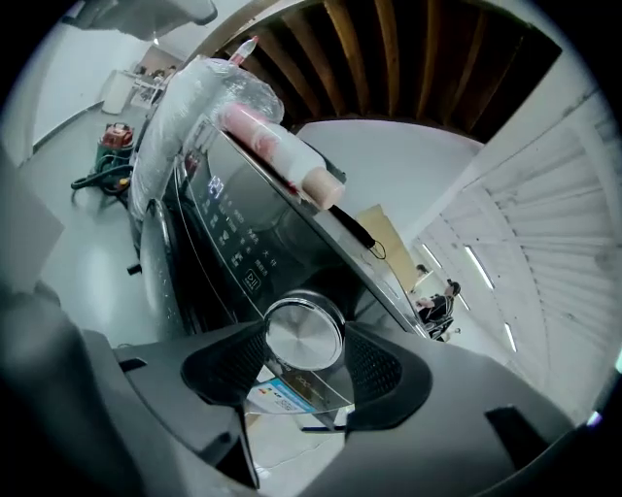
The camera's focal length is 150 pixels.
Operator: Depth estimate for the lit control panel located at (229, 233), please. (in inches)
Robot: 4.6 in from the camera.
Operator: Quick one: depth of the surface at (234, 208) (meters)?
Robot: 0.116 m, roughly.
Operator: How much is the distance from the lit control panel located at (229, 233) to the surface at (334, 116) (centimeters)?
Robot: Just about 184.9 cm.
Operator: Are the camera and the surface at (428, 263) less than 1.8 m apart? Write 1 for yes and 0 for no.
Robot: 0
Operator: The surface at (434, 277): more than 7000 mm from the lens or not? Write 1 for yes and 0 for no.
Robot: 0
